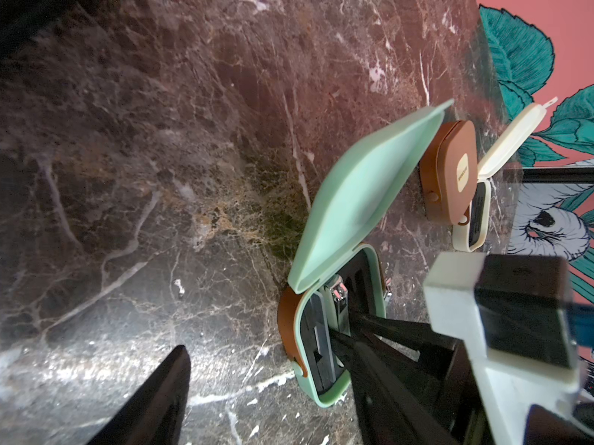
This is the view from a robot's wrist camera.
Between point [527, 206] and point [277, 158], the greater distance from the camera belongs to point [527, 206].
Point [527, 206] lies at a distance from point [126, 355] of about ninety-nine centimetres.
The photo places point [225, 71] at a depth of fourteen centimetres.
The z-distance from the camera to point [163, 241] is thirteen centimetres.
